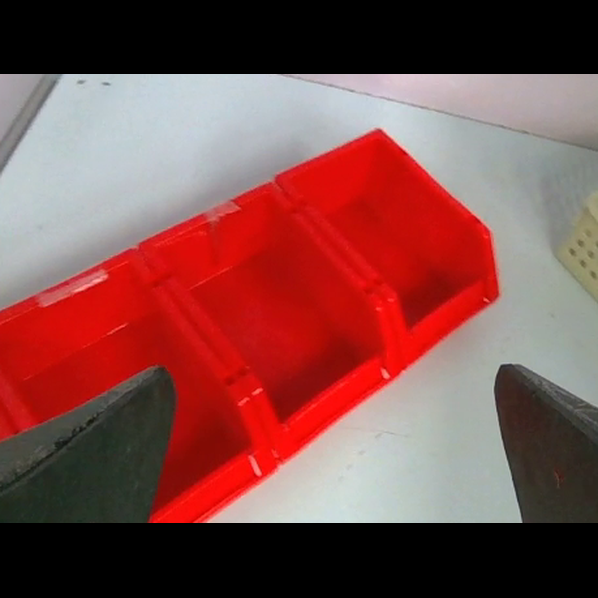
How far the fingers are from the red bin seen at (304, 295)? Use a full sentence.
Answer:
The red bin seen at (304, 295) sits 336 millimetres from the gripper's fingertips.
